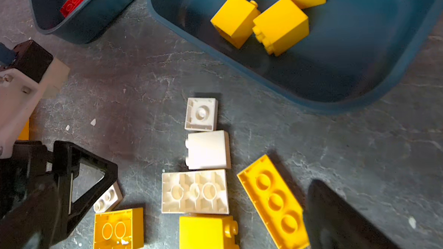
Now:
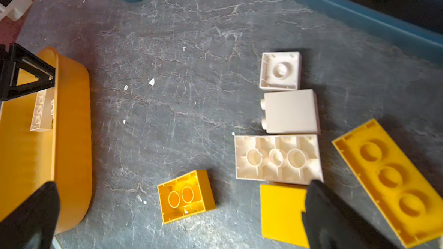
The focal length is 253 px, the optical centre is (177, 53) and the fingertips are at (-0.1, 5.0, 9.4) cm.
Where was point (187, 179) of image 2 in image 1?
[121, 214]
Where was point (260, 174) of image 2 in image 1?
[182, 207]
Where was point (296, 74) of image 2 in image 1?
[213, 117]
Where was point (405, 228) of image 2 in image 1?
[285, 243]
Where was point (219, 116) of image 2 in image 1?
[153, 154]
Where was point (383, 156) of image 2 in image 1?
[271, 185]
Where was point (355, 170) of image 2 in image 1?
[252, 198]
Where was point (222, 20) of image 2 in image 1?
[158, 66]
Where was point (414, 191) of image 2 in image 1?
[291, 212]
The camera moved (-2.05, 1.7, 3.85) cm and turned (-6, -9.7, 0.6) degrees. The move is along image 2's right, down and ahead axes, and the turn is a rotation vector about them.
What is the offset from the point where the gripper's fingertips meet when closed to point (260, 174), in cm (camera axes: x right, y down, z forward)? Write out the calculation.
Match in image 1: (182, 207)
Lens distortion: small
With the camera's turn undone = (182, 207) rotated by (6, 9.7, -0.6) degrees = (225, 175)
Shift in x = 225 - 260 = -35 px
Pixels from centre = 225 - 177 = 48 px
Depth = (focal length * move right - pixels from centre * move ahead) / shift = (253 * (-2.05) - 48 * 3.85) / (-35) = (-518.65 - 184.8) / (-35) = -703.45 / (-35) = 20.1 cm
Right of the camera ~ 6.6 cm
Down from the camera ~ 9.0 cm
Offset = (right, down, depth) - fingertips = (6.6, 9.0, 20.1) - (-0.1, 5.0, 9.4) = (6.7, 4.0, 10.7) cm
Would closing now pinch that exact spot? no
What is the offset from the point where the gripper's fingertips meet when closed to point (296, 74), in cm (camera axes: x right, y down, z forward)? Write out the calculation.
Match in image 1: (213, 117)
Lens distortion: small
With the camera's turn undone = (213, 117) rotated by (6, 9.7, -0.6) degrees = (258, 91)
Shift in x = 258 - 296 = -38 px
Pixels from centre = 258 - 177 = 81 px
Depth = (focal length * move right - pixels from centre * move ahead) / shift = (253 * (-2.05) - 81 * 3.85) / (-38) = (-518.65 - 311.85) / (-38) = -830.5 / (-38) = 21.9 cm
Right of the camera = (x - centre x) * depth / focal length = (296 - 177) * 21.9 / 253 = 10.3 cm
Down from the camera = (y - centre y) * depth / focal length = (74 - 53) * 21.9 / 253 = 1.8 cm
Offset = (right, down, depth) - fingertips = (10.3, 1.8, 21.9) - (-0.1, 5.0, 9.4) = (10.4, -3.2, 12.5) cm
Would closing now pinch that exact spot? no
